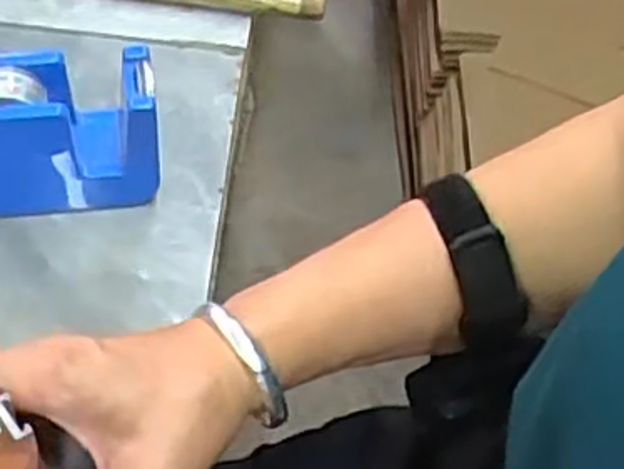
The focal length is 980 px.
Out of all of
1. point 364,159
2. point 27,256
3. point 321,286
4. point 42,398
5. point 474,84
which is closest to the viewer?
point 42,398

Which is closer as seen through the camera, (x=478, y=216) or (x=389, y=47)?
(x=478, y=216)

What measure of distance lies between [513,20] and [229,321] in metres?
0.948

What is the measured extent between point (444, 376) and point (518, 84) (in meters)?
0.874

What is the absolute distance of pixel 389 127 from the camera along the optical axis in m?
1.489

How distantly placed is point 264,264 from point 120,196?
2.613 feet

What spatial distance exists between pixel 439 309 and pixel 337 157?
1.014 meters

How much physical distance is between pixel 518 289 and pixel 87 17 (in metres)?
0.327

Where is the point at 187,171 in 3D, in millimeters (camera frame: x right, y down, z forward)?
(-69, -35, 542)

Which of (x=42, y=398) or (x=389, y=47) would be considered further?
(x=389, y=47)

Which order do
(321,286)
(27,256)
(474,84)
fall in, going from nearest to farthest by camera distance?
(321,286)
(27,256)
(474,84)

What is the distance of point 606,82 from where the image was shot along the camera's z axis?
129.4 centimetres

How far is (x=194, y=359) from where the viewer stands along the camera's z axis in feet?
1.294

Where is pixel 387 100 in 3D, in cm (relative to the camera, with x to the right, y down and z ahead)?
(11.3, -20.1, 149.7)

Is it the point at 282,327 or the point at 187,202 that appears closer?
the point at 282,327

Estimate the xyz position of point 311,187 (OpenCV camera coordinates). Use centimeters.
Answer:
(-0.2, -6.5, 136.1)

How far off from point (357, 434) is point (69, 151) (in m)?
0.222

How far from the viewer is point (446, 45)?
4.185 ft

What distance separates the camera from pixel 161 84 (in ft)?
1.875

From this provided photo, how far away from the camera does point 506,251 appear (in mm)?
408

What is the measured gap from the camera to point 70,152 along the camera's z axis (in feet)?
1.585

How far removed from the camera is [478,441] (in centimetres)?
48.2

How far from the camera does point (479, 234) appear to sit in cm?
40.7
